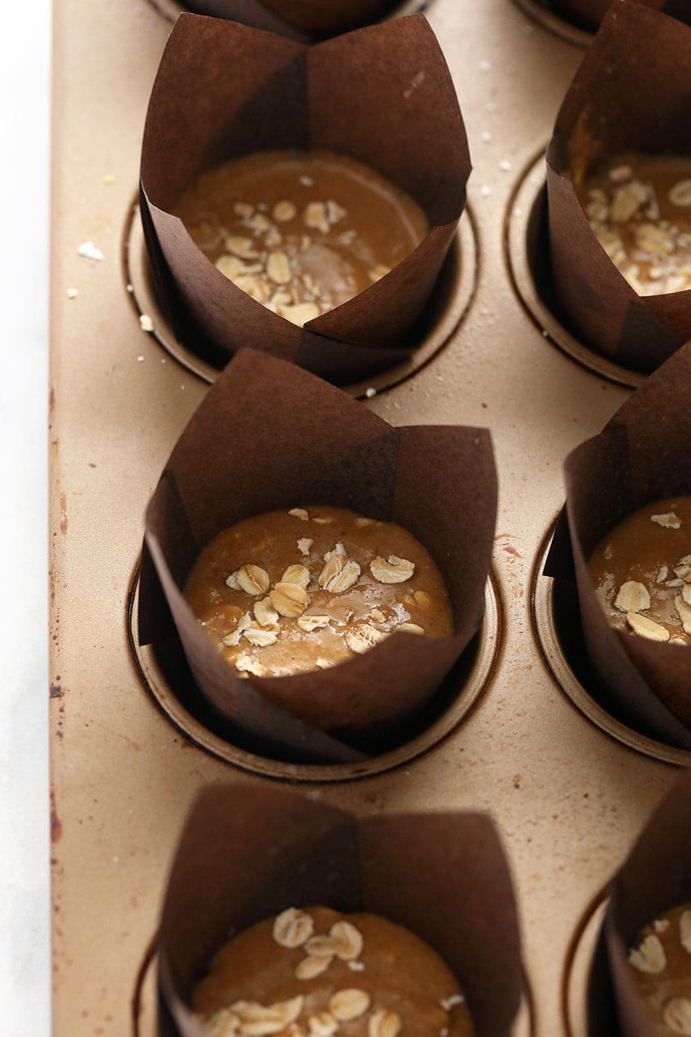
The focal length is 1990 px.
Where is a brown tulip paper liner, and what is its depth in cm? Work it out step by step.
Pixel: (307, 468)
Edges: (276, 359), (350, 757)
Span in pixels = sqrt((350 - 276)**2 + (757 - 359)**2) = 405 px
Real span ~ 8.3 cm
Distance = focal length * real span / span in pixels = 1990 * 8.3 / 405 = 40.8 cm
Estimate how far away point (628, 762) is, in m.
0.403
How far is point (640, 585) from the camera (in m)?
0.422
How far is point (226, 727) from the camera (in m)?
0.409
